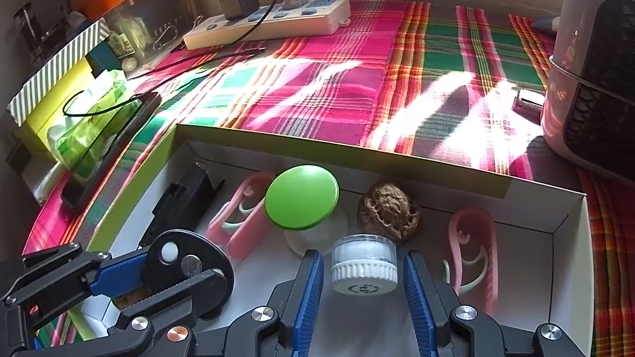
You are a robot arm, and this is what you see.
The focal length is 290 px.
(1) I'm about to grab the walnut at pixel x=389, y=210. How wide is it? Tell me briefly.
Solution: Best guess: 27 millimetres.
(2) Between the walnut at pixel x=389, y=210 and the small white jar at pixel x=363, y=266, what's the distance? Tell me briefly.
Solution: approx 25 millimetres
